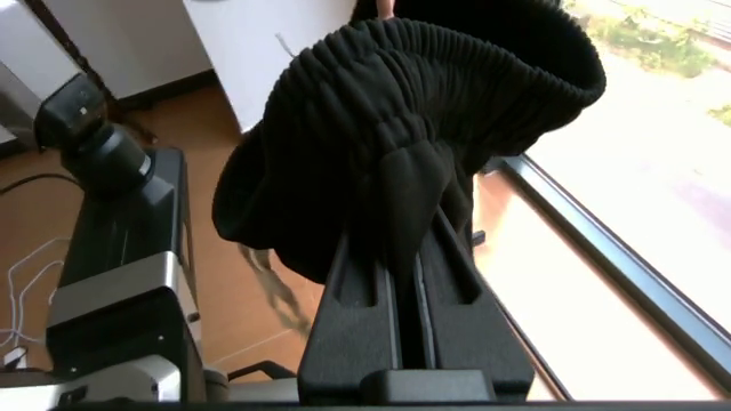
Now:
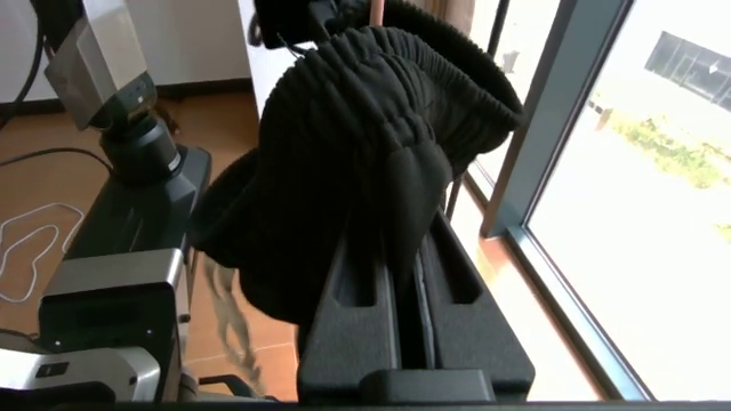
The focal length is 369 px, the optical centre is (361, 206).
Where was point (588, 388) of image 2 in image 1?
[611, 300]
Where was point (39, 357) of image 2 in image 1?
[56, 387]
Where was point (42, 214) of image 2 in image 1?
[43, 251]
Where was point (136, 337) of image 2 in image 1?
[148, 346]
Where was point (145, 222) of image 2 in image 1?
[131, 232]
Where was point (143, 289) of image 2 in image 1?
[144, 298]
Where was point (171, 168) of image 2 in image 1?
[143, 172]
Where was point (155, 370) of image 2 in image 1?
[175, 373]
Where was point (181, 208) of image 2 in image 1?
[163, 210]
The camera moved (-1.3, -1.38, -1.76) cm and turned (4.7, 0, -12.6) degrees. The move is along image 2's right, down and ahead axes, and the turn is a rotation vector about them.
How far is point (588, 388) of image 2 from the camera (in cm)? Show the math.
In image 1: (611, 300)
Lens distortion: small
Corrected for the turn = (611, 300) rotated by (-4.7, 0, 12.6) degrees = (588, 387)
Parallax in y = 387 - 388 = -1 px, too small to triangulate
Estimated depth ≈ 114.1 cm
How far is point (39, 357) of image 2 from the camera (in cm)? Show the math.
In image 1: (56, 387)
Lens distortion: small
Corrected for the turn = (56, 387) rotated by (-4.7, 0, 12.6) degrees = (8, 351)
Parallax in x = 8 - 39 = -31 px
Pixels from centre = 8 - 361 = -353 px
Depth = (focal length × move right - pixels from centre × move ahead) / parallax = (369 × (-1.3) - (-353) × (-1.76)) / (-31) = (-479.7 - 621.28) / (-31) = -1100.98 / (-31) = 35.5 cm
